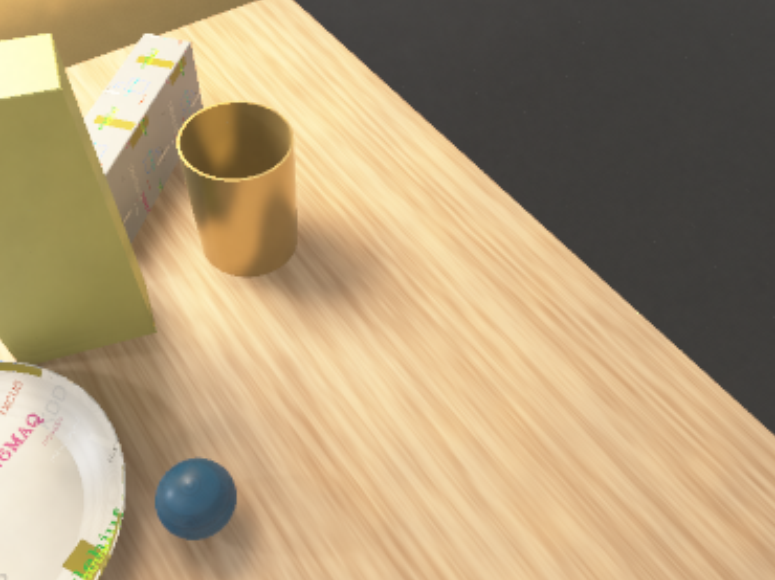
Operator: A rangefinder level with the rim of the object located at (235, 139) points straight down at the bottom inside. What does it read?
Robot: Approximately 109 millimetres.
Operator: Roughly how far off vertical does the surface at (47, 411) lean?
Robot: Approximately 64°.
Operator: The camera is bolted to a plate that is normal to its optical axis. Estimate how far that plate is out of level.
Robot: Approximately 36°.
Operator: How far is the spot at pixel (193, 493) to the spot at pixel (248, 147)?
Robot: Approximately 290 millimetres.
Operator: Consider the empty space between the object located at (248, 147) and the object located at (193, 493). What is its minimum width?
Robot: Approximately 175 millimetres.
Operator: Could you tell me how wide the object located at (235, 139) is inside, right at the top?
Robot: Approximately 82 millimetres.
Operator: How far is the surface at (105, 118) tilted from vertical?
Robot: Approximately 90°.
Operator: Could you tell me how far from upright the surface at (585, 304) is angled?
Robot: Approximately 90°.
